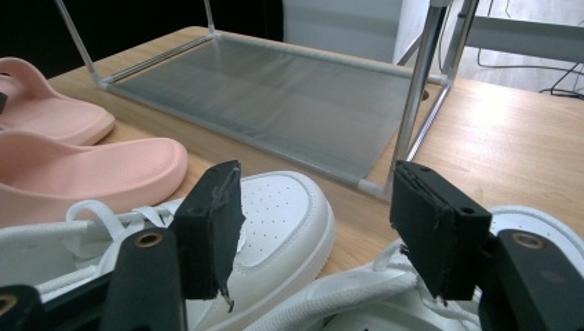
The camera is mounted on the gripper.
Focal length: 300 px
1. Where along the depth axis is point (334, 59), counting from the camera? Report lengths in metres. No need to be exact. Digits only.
0.51
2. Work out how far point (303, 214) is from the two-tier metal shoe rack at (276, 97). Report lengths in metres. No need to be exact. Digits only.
0.26
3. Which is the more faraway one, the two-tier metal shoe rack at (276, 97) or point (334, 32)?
point (334, 32)
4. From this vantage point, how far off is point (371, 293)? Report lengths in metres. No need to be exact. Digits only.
0.11
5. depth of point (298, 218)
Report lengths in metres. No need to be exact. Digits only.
0.20
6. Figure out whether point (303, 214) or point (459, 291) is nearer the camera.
point (459, 291)
